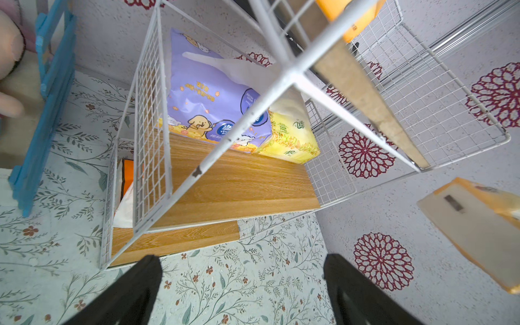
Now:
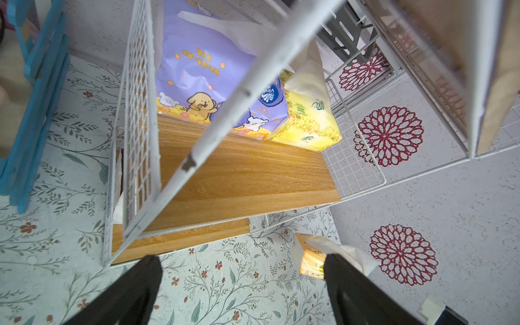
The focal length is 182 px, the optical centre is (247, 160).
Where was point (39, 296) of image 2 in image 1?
[39, 296]
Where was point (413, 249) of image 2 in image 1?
[392, 255]
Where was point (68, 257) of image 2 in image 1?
[67, 260]
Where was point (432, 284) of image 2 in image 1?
[409, 289]
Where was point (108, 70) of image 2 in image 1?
[109, 85]
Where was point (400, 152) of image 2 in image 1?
[379, 165]
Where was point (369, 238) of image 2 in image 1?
[353, 246]
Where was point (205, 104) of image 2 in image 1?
[202, 124]
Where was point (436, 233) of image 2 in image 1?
[411, 240]
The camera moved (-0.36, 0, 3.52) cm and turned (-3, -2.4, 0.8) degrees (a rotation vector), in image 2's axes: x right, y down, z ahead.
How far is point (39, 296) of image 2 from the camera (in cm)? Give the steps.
Match in image 1: (39, 296)
Lens distortion: small, but non-square pixels can throw off triangulation
Depth ≈ 23.7 cm
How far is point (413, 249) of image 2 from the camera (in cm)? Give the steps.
Match in image 1: (392, 255)
Lens distortion: small, but non-square pixels can throw off triangulation
Depth ≈ 58.9 cm
